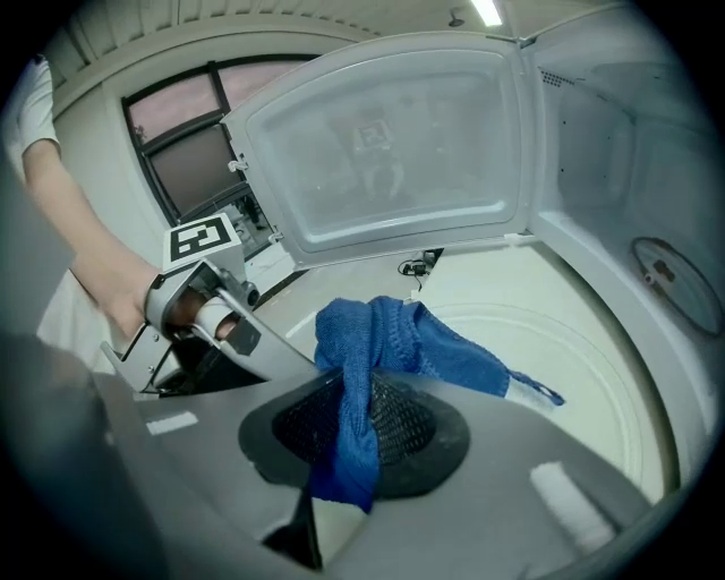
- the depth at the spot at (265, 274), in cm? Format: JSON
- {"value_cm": 197.6}
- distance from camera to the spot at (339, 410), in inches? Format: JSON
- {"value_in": 3.6}
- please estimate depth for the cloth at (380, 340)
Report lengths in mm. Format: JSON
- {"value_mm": 104}
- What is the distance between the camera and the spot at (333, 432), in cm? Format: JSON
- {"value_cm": 8.6}
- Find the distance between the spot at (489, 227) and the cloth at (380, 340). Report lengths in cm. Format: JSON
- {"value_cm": 19.7}
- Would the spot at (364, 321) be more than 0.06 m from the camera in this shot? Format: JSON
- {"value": true}
